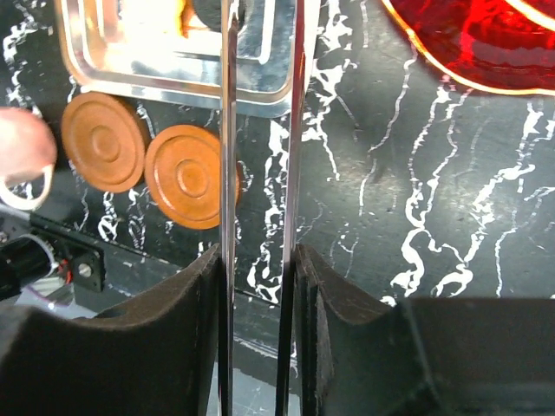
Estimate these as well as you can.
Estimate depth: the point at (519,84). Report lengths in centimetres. 23.6 cm
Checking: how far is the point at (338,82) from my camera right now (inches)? 11.1 in
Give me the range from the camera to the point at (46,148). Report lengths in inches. 15.2 in
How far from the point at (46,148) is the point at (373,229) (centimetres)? 37.1 cm
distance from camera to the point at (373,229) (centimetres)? 31.6 cm
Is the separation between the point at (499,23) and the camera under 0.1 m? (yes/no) no
